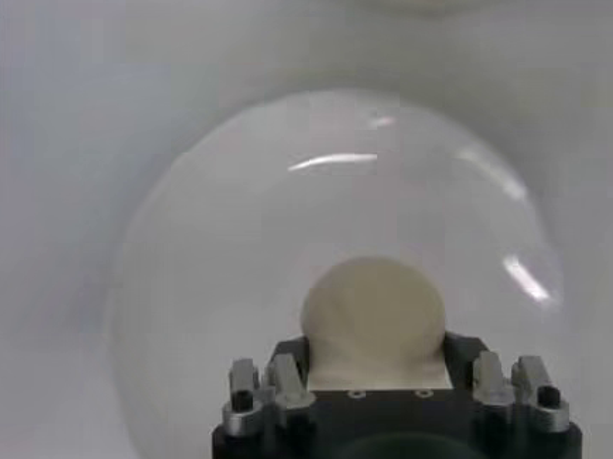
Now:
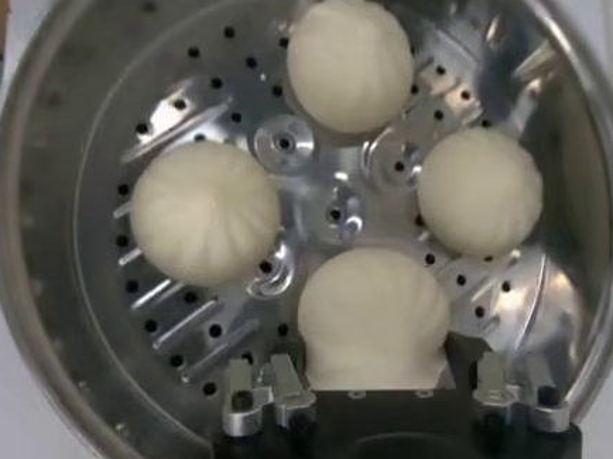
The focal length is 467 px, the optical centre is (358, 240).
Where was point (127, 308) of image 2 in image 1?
out of view
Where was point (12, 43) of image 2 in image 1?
out of view
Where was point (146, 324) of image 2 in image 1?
out of view
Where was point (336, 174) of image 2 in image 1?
out of view
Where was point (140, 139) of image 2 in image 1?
out of view
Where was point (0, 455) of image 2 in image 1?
[28, 3]
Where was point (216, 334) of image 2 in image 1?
out of view
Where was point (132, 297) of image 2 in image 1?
out of view
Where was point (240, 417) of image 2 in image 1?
on the gripper
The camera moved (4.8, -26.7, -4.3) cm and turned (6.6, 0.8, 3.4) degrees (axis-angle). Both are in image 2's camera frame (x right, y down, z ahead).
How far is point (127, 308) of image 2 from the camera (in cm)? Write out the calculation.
In image 1: out of view, so can't triangulate
Estimated depth ≈ 24.3 cm
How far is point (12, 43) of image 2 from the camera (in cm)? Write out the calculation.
In image 1: out of view, so can't triangulate
Estimated depth ≈ 39.1 cm
